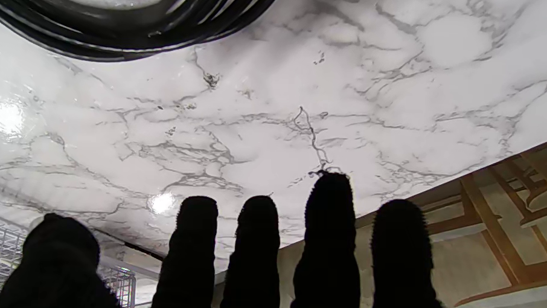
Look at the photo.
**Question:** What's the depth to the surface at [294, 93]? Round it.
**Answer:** It's 0.22 m away.

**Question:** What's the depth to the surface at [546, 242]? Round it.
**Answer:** It's 0.48 m away.

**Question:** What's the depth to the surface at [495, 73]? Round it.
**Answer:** It's 0.24 m away.

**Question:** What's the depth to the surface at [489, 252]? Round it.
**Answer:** It's 0.52 m away.

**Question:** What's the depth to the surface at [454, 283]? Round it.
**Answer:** It's 0.52 m away.

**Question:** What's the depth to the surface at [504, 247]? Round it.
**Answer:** It's 0.51 m away.

